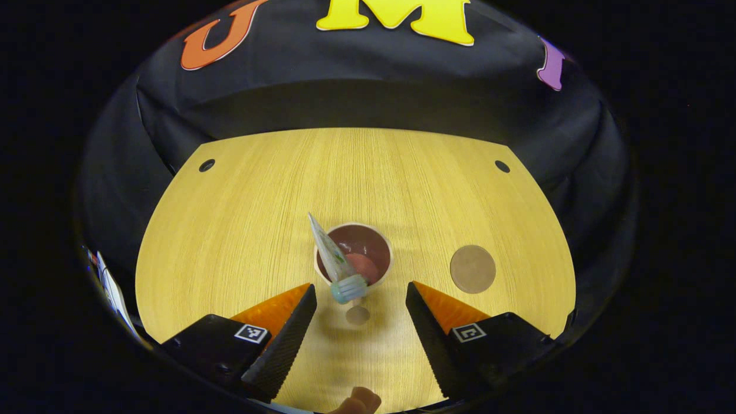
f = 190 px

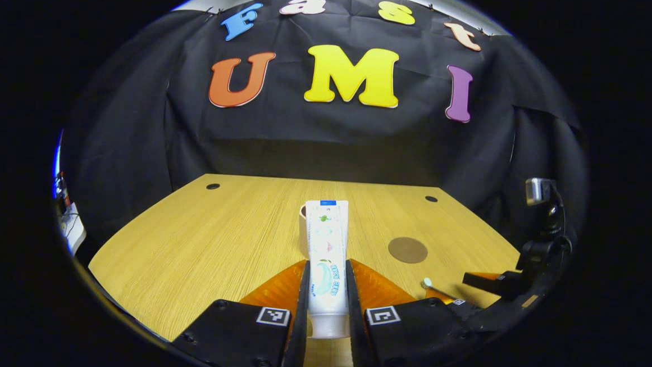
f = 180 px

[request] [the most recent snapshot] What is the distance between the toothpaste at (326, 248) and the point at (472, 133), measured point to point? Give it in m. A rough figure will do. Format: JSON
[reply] {"value_m": 0.82}
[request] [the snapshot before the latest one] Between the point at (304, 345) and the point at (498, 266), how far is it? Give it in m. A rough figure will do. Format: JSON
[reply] {"value_m": 0.32}
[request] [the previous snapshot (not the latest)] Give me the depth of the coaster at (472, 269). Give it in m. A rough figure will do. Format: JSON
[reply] {"value_m": 0.25}
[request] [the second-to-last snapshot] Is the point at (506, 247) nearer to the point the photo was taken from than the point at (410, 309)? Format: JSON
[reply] {"value": false}
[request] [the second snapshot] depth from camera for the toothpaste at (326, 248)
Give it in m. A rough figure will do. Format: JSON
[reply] {"value_m": 0.13}
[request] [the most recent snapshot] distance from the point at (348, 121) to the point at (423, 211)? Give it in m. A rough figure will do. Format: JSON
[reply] {"value_m": 0.43}
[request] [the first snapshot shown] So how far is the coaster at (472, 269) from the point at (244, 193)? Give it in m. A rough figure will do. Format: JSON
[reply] {"value_m": 0.43}
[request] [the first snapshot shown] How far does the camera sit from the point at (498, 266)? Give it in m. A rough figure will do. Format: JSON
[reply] {"value_m": 0.25}
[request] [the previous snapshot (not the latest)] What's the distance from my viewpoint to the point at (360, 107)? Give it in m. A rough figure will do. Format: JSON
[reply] {"value_m": 0.41}
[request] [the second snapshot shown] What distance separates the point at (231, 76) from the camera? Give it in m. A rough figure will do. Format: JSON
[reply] {"value_m": 0.54}
